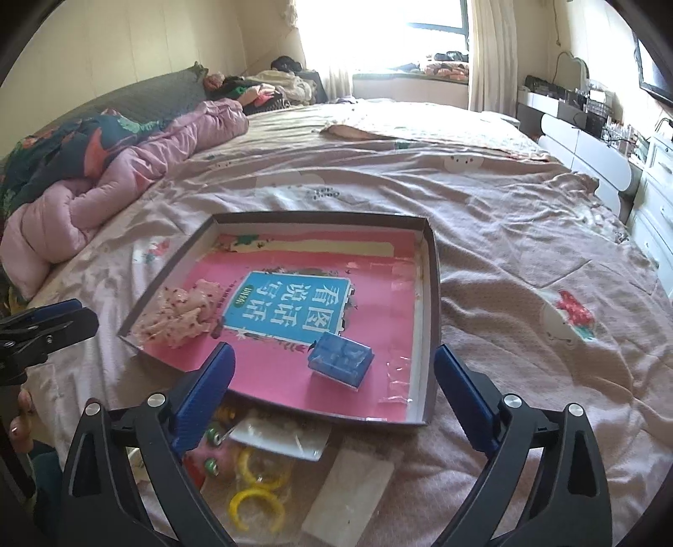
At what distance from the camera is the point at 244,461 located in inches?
5.07

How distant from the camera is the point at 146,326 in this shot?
0.202 m

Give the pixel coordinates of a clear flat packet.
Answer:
(349,495)

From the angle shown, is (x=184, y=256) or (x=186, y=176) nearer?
(x=184, y=256)

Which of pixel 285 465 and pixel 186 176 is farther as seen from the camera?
pixel 186 176

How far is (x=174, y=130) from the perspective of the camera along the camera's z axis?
2.517 ft

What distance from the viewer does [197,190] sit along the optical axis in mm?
535

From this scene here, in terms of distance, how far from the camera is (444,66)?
5.685ft

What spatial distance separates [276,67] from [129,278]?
8.830 feet

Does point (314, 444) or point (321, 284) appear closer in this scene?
point (314, 444)

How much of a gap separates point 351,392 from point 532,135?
8.402 feet

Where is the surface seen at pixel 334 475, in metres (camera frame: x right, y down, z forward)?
(0.000, 0.129, 0.132)

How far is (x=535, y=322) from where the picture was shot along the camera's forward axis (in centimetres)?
18.9

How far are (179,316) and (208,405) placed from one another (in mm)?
182

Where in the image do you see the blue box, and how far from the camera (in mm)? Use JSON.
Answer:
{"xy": [341, 357], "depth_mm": 182}

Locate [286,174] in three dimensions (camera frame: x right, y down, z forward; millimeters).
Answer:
(-94, -203, 482)

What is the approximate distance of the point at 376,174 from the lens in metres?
0.426

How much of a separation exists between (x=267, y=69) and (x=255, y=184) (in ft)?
8.556

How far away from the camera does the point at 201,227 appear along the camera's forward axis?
0.326m
